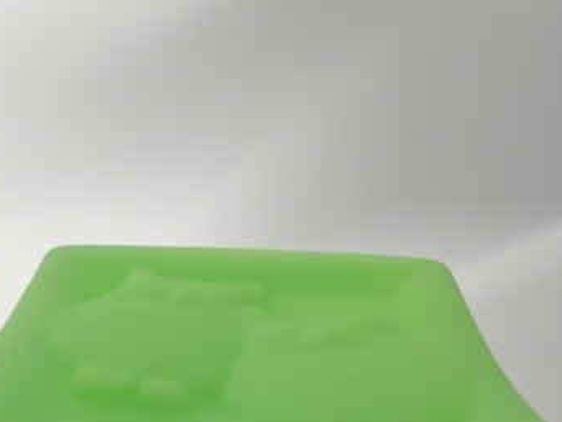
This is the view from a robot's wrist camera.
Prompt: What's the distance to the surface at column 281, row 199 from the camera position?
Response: 0.212 meters

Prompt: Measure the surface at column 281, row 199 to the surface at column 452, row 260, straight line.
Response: 0.047 meters

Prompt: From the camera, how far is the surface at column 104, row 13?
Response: 0.200 meters

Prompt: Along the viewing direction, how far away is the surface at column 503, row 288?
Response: 0.219 meters

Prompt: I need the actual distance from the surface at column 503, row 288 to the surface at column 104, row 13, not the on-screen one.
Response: 0.122 meters

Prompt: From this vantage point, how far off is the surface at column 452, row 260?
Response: 0.217 meters

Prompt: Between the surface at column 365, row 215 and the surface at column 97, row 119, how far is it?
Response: 0.072 meters

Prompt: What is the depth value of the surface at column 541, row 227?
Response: 0.216 meters

